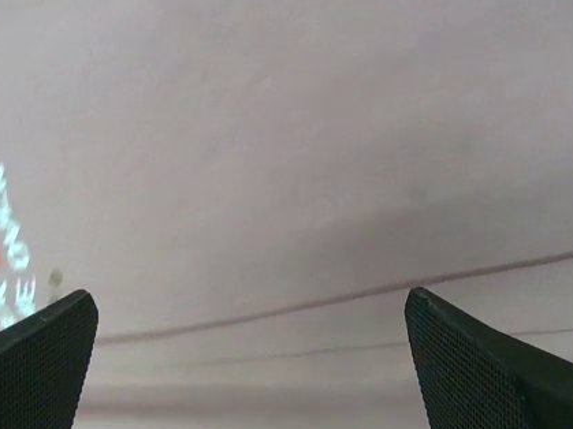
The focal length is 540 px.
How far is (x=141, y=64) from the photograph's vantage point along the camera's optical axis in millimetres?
230

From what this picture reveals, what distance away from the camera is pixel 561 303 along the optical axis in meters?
0.193

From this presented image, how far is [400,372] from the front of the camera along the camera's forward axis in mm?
217

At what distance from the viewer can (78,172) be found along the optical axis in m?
0.252

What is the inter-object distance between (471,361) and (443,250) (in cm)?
10.5

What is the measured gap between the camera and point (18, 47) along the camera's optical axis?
0.250 metres

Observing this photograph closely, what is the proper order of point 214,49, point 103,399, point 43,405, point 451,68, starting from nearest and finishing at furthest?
point 43,405 < point 451,68 < point 214,49 < point 103,399

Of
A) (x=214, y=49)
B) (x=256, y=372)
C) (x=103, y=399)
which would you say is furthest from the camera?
(x=103, y=399)

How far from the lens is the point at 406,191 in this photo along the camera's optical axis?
20.3cm

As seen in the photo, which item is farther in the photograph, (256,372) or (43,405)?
(256,372)

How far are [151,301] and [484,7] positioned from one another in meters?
0.185

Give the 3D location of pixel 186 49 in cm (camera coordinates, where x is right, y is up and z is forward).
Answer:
(-4.1, 6.8, 22.2)

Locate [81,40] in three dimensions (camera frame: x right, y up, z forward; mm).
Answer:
(-92, 78, 238)

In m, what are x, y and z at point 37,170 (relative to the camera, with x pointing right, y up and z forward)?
(-0.123, 0.022, 0.260)

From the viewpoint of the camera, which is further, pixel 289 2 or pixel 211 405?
pixel 211 405

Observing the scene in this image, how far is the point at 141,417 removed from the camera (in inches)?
10.57

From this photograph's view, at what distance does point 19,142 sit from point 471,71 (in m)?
0.209

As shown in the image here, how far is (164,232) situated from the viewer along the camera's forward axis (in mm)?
242

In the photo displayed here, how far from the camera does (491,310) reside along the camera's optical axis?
0.659 feet

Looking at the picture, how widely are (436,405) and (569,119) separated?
0.112 meters

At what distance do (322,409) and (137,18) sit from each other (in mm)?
186

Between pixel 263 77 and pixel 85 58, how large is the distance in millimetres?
86

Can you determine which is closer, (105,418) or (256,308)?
(256,308)
